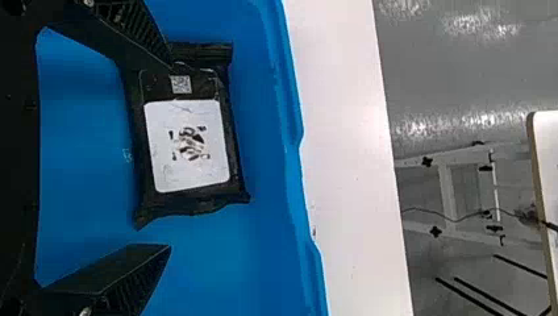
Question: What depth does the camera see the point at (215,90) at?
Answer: About 0.26 m

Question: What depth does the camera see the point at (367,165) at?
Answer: About 0.35 m

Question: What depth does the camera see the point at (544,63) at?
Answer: About 2.51 m

